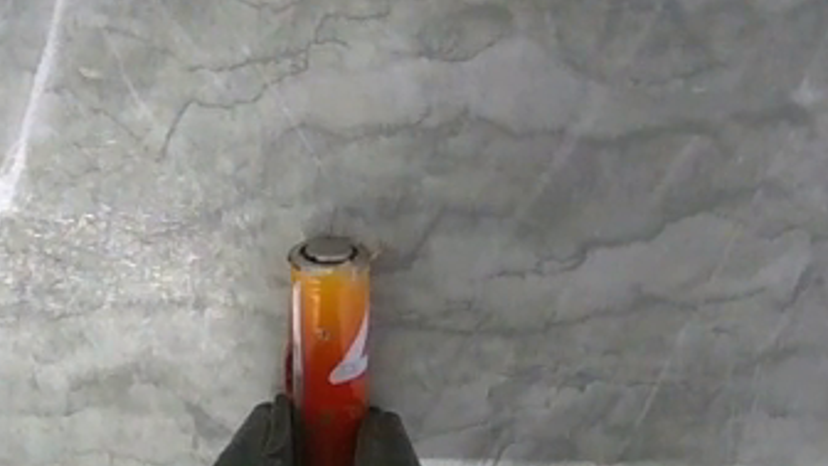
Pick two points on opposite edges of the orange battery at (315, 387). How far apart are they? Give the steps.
Physical size ≈ 1.1 cm
Edge pixels: (286, 387), (367, 389)
Apparent size = sqrt((367 - 286)^2 + (389 - 387)^2) = 81 px
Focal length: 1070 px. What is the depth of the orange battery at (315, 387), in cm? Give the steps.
Distance = focal length * physical size / apparent size = 1070 * 1.1 / 81 = 14.5 cm
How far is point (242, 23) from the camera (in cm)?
12.8
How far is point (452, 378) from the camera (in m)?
0.148
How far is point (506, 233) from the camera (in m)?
0.138
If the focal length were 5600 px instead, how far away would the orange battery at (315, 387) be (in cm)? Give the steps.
Distance = focal length * physical size / apparent size = 5600 * 1.1 / 81 = 76.0 cm
